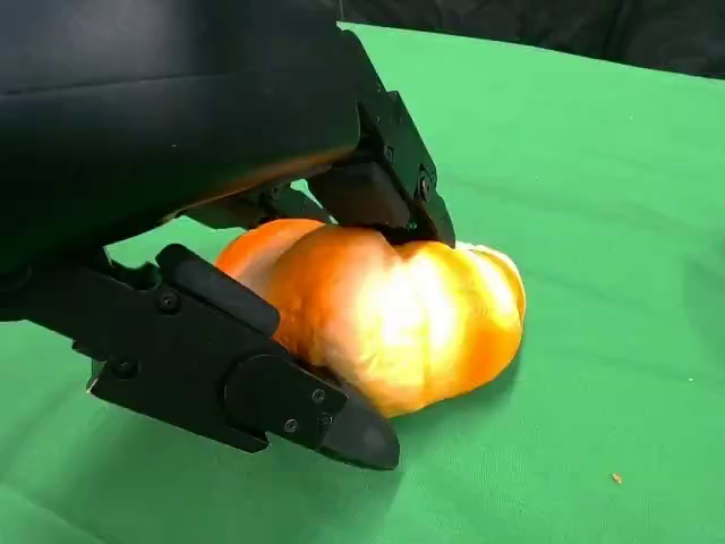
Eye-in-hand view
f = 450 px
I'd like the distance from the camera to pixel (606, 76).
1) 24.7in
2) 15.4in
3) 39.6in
2) 15.4in
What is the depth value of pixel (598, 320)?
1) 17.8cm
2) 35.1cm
1) 17.8cm
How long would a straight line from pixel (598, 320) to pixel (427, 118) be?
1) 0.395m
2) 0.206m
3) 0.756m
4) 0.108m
2) 0.206m
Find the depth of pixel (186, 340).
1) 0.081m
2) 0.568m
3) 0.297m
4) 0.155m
1) 0.081m
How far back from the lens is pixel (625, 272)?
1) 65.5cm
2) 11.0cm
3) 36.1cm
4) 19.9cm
4) 19.9cm
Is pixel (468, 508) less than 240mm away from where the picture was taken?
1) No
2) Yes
2) Yes
